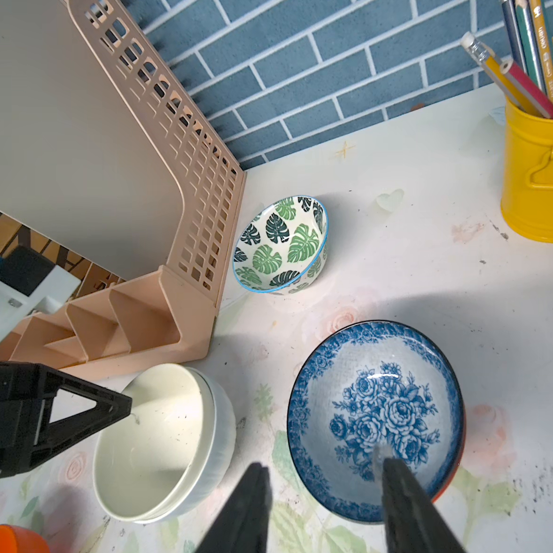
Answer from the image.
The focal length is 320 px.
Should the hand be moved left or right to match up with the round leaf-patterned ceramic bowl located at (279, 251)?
Left, judging by the image.
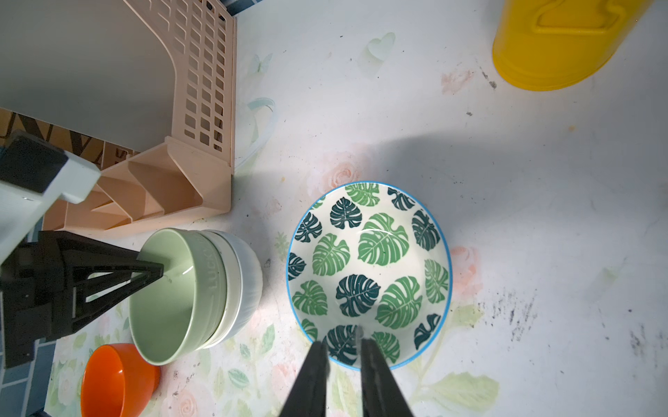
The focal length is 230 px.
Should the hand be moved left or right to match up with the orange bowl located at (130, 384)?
Left, judging by the image.
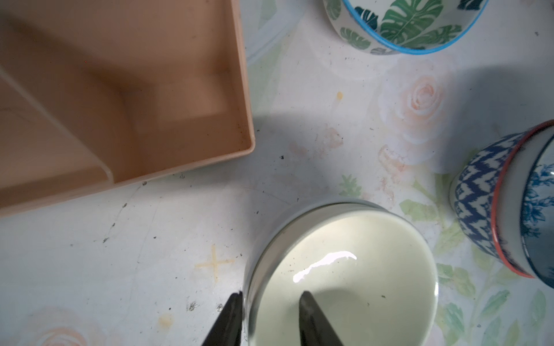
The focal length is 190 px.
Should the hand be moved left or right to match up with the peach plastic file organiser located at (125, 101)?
Left, judging by the image.
